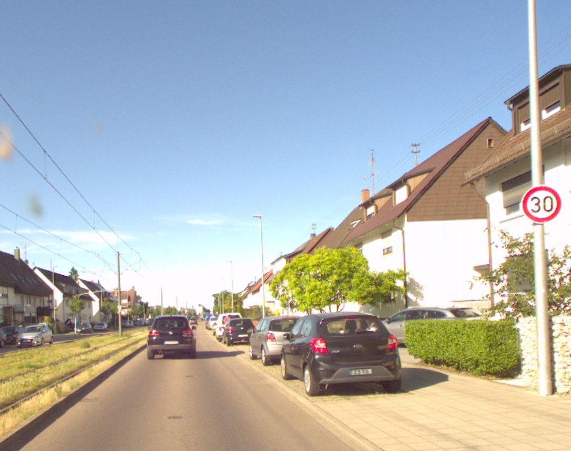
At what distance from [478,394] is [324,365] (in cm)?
244

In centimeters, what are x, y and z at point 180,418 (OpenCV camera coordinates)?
(-156, 282, 725)

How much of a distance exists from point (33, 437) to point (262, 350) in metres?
9.85

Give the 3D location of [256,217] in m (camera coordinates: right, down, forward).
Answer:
(-2.34, -0.56, 39.11)

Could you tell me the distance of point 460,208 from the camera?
98.4 ft

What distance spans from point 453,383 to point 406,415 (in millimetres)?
2941

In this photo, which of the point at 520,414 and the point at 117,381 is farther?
the point at 117,381

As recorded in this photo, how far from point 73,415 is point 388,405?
4.98m

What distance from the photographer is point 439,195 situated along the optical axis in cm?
2990

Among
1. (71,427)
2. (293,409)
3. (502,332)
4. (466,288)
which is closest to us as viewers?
(71,427)

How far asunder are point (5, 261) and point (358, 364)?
72179mm

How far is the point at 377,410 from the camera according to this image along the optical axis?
7876 millimetres

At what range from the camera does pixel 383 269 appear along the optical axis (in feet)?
107

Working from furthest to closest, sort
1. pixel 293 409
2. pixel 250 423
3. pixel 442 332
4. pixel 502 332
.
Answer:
pixel 442 332
pixel 502 332
pixel 293 409
pixel 250 423

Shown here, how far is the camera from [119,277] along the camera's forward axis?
137 ft

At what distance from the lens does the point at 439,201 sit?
2991cm

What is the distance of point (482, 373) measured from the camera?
11500mm

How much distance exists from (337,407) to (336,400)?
801 mm

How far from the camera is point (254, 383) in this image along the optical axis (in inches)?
440

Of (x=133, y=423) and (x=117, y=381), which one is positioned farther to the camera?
(x=117, y=381)

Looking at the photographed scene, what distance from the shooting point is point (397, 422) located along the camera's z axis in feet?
23.0

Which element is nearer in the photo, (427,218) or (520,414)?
(520,414)

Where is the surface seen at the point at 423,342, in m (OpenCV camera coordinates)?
(3.28, 2.89, 13.42)
